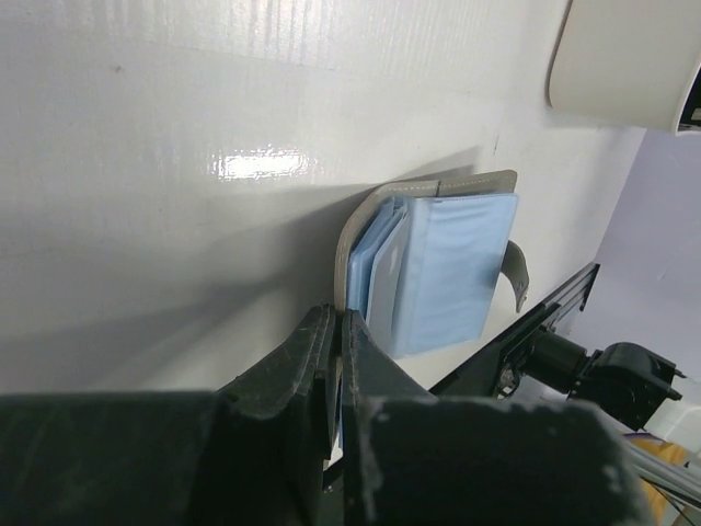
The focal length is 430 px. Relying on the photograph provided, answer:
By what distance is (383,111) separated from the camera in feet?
0.560

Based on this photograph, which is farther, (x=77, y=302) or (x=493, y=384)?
(x=493, y=384)

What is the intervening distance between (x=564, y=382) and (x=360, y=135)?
44.9cm

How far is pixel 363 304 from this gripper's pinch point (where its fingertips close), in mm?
21

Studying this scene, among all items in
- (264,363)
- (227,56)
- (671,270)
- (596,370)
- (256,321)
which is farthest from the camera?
(671,270)

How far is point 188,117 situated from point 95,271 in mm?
47

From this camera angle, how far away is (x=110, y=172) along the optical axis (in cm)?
10.3

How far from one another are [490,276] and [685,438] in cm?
36.9

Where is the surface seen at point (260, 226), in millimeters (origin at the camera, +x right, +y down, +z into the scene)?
(-32, -14, 145)

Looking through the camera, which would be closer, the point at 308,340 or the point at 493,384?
the point at 308,340

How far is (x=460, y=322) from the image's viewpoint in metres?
0.231

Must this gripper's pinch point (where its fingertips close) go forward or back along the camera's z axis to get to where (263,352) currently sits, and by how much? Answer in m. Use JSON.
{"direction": "forward", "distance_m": 0.021}

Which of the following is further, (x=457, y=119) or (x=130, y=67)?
(x=457, y=119)

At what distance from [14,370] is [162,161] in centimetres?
6.3

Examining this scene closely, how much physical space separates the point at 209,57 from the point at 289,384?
0.283ft

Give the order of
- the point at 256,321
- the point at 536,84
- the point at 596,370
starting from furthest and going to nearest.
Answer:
the point at 596,370, the point at 536,84, the point at 256,321

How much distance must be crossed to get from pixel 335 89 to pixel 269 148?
33 millimetres

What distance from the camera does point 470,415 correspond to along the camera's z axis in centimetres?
3.3

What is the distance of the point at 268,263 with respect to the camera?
155 mm

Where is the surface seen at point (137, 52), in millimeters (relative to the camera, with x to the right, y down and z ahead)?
(-50, -50, 98)

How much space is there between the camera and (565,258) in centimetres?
53.5

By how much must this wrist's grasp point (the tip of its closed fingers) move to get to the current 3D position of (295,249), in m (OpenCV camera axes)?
(-0.018, -0.023, 0.013)

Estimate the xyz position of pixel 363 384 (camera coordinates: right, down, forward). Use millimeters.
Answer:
(1, 22, 81)

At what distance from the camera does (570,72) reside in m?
0.280

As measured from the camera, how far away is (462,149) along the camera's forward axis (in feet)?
0.760

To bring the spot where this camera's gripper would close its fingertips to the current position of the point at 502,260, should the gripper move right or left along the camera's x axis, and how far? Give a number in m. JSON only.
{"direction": "right", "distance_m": 0.082}

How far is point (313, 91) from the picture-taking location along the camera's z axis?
140 millimetres
